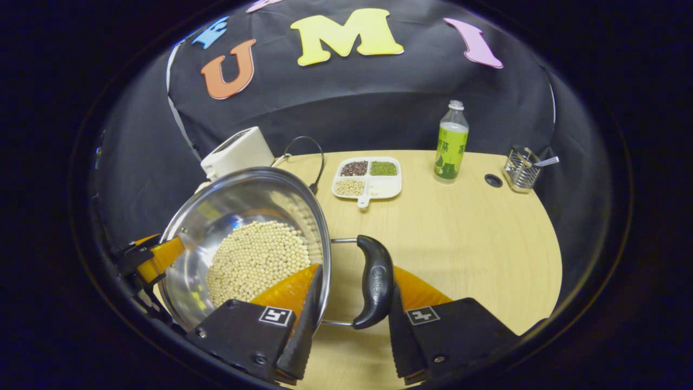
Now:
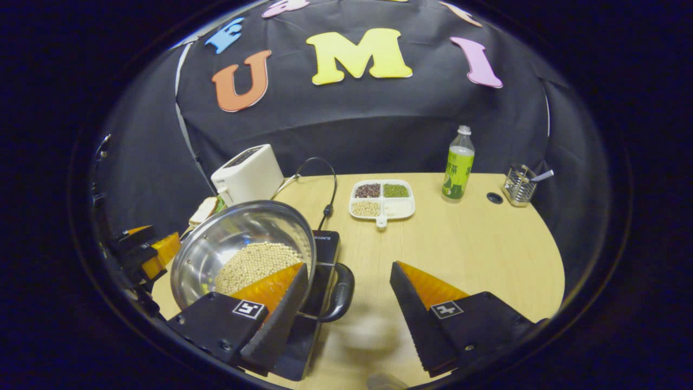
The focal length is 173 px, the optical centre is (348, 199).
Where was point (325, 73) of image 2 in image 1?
[310, 54]
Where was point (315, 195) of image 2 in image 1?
[302, 173]
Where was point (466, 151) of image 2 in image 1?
[459, 128]
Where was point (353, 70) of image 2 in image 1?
[339, 49]
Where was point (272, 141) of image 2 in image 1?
[261, 123]
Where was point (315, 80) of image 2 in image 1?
[300, 61]
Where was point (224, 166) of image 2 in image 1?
[214, 151]
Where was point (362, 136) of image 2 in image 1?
[352, 114]
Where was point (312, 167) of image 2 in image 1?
[300, 146]
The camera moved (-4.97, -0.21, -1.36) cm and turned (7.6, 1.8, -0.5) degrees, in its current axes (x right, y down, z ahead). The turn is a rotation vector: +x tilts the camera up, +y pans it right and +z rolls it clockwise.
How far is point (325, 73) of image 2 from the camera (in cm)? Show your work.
In image 1: (310, 54)
Lens distortion: too large to triangulate
Estimated depth ~ 42.9 cm
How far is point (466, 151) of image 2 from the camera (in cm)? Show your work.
In image 1: (459, 128)
Lens distortion: too large to triangulate
Estimated depth ~ 29.9 cm
